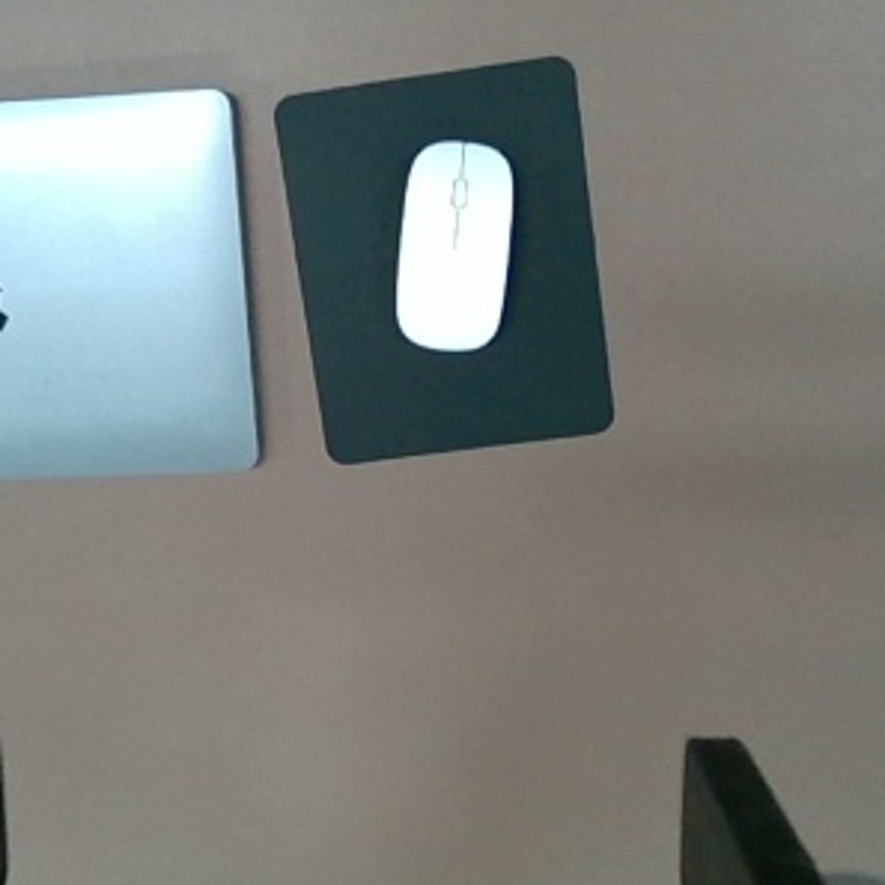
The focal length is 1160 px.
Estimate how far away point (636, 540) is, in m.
0.66
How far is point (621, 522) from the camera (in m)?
0.66
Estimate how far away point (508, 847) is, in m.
0.70
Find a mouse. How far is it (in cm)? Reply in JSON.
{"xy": [454, 227], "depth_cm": 61.4}
